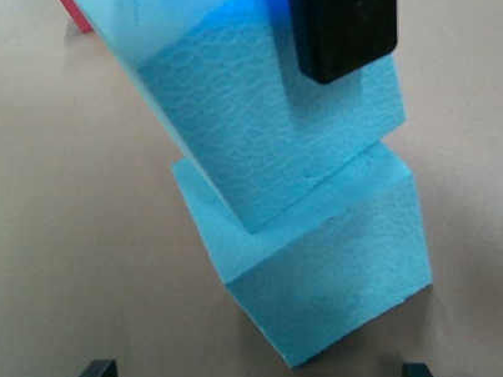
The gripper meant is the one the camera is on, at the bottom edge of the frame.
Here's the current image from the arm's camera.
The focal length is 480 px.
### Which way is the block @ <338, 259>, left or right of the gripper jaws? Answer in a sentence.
To center on the block @ <338, 259>, the arm must translate right.

